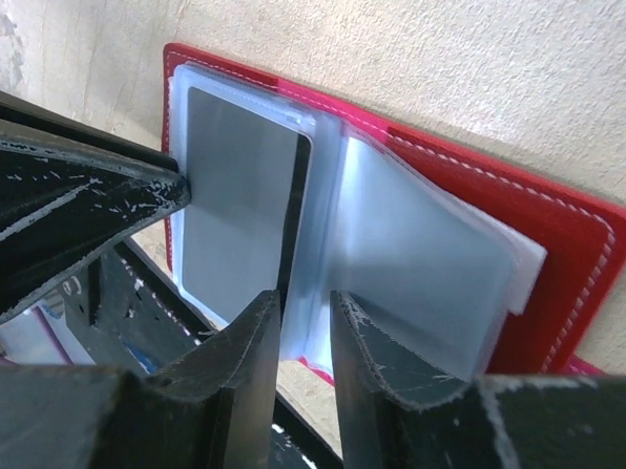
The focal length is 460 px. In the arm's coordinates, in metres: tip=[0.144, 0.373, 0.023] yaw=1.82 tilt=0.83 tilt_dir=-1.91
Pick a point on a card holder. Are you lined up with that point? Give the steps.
Card holder: pixel (580, 227)
Spot straight below the gripper: (306, 301)
Offset right in the image ≈ 0.070 m
Offset up in the image ≈ 0.043 m
Image right, in the arm's axes = (cos(yaw), sin(yaw)) = (cos(1.82), sin(1.82)) = (-0.247, 0.969)
Image up, in the arm's axes = (-sin(yaw), cos(yaw)) = (-0.969, -0.247)
Move = offset right × image right + offset up × image up = 0.070 × (-0.247, 0.969) + 0.043 × (-0.969, -0.247) = (-0.059, 0.057) m
New position = tip + move = (0.144, 0.373) + (-0.059, 0.057) = (0.085, 0.430) m
Length of the move = √((-0.059)² + 0.057²) = 0.082 m
Lined up (within 0.02 m)? 0.082 ≥ 0.02, so no
